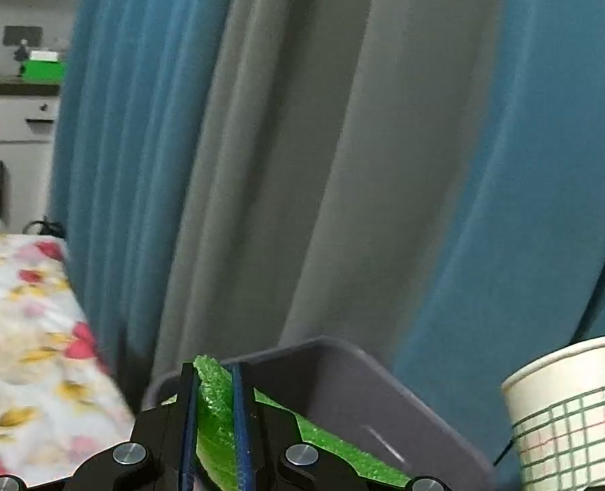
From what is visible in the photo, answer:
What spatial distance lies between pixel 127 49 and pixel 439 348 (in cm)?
69.6

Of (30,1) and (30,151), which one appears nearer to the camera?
(30,151)

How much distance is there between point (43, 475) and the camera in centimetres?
19.7

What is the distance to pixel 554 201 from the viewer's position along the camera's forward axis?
0.263 metres

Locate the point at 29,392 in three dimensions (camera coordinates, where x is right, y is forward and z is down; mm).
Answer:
(-210, 254, 115)

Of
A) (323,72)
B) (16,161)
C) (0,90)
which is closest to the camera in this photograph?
(323,72)

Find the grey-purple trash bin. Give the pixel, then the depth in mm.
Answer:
[382,385], 377 mm

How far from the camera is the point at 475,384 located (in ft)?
1.039

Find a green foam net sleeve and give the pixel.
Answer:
(214, 431)

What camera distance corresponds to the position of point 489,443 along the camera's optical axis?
303 millimetres

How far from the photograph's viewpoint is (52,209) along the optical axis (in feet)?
3.570

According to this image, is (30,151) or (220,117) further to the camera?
(30,151)

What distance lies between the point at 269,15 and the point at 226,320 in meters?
0.328

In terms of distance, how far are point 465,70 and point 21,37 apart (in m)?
1.758

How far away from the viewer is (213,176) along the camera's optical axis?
1.378 feet

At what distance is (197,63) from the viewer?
43.3cm

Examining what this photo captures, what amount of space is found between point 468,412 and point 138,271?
1.493 feet

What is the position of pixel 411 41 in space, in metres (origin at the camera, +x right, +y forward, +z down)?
(0.097, 0.303, -0.168)

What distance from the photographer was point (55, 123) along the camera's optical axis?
1.055 meters
